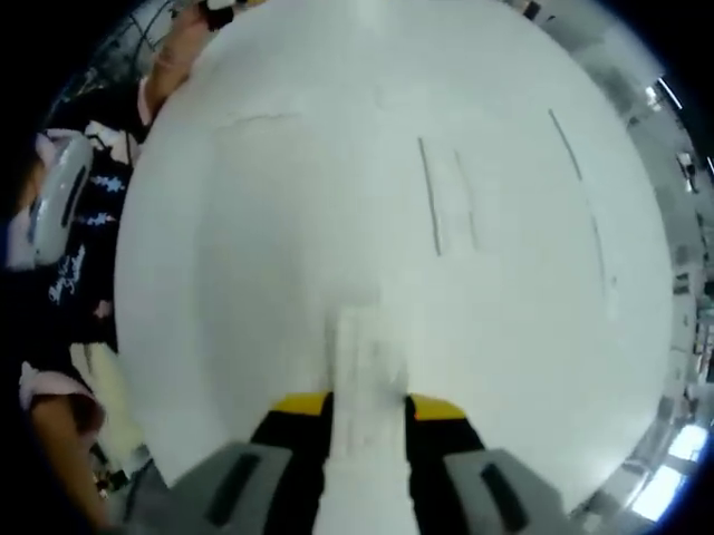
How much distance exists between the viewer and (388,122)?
0.17m

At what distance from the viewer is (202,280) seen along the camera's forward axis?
147mm

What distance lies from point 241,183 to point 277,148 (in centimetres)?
4.0

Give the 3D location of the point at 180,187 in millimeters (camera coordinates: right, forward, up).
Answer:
(-169, 152, 88)

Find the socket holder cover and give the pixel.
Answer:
(366, 378)

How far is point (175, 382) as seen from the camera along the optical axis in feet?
0.45

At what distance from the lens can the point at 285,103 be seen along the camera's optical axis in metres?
0.16

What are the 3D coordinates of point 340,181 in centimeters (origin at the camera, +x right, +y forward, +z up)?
(-1.7, 15.9, 7.4)

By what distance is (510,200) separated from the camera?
0.17 m

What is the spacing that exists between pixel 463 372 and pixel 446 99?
254 mm

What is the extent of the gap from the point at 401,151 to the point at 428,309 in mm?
124

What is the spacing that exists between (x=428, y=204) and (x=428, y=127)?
0.263ft

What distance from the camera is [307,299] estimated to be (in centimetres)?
15.1

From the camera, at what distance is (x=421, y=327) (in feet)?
0.50

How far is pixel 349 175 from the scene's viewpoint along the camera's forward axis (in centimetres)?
16.0
